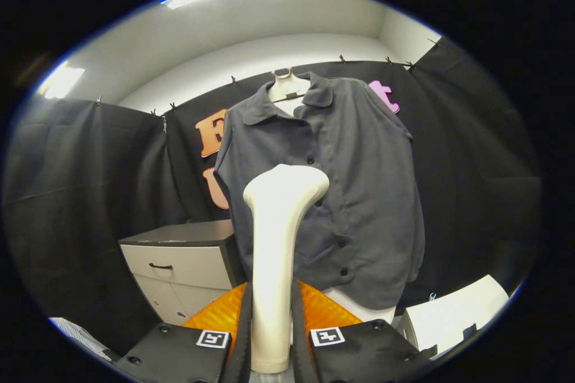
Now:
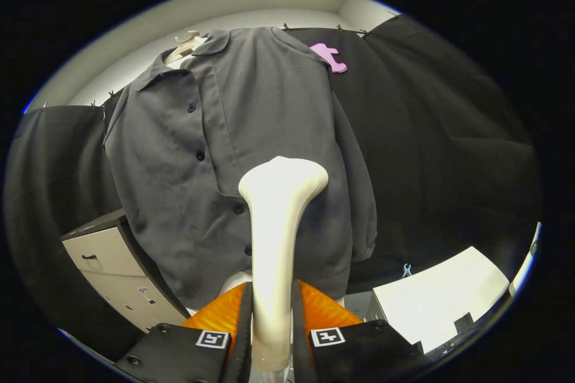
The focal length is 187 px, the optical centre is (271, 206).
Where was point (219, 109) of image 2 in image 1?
[334, 166]
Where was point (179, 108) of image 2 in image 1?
[298, 157]
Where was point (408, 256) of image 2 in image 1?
[437, 286]
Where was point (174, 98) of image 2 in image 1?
[292, 145]
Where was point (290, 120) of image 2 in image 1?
[385, 184]
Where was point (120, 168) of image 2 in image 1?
[235, 197]
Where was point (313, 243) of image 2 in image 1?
[388, 268]
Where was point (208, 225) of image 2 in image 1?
[317, 252]
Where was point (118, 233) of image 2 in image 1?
[219, 252]
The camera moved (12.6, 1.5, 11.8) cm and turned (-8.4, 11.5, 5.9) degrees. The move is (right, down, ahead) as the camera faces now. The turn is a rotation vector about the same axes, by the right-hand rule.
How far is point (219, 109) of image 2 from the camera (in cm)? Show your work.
In image 1: (334, 166)
Lens distortion: too large to triangulate
Depth by eye ≈ 24.5 cm
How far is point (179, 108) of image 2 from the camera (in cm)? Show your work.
In image 1: (298, 157)
Lens distortion: too large to triangulate
Depth by eye ≈ 24.8 cm
